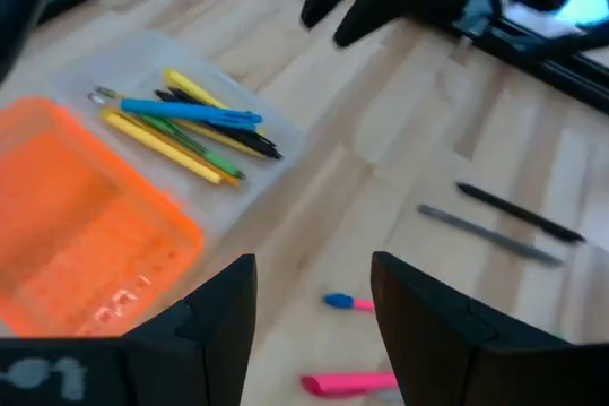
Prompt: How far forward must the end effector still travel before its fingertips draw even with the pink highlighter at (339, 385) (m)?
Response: Around 0.116 m to go.

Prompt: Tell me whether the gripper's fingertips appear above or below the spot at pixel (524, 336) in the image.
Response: The gripper's fingertips appear above the spot at pixel (524, 336) in the image.

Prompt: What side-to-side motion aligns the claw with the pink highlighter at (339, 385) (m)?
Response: Roughly 0.030 m to the right for the pink highlighter at (339, 385).

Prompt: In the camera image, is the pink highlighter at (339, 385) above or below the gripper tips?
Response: The pink highlighter at (339, 385) appears below the gripper tips in the camera image.

